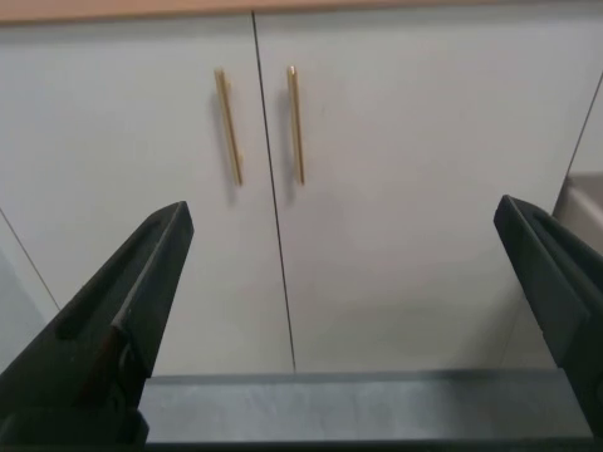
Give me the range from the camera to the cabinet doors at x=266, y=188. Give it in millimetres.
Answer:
It's roughly 561 mm from the lens.
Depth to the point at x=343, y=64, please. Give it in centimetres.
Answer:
Roughly 46.0 cm from the viewpoint.
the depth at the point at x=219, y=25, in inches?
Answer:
Roughly 17.2 in.
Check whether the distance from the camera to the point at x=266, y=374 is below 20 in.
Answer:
no
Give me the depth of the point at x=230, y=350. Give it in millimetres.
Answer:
Its depth is about 771 mm.
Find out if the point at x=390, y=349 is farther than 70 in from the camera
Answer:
no
